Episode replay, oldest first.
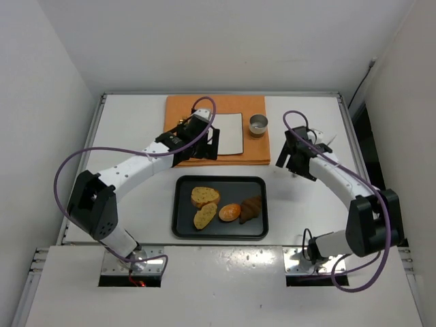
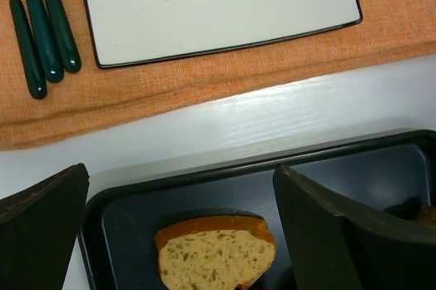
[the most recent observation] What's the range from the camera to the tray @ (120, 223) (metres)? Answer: 0.300
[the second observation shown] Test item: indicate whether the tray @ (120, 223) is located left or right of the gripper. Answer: left
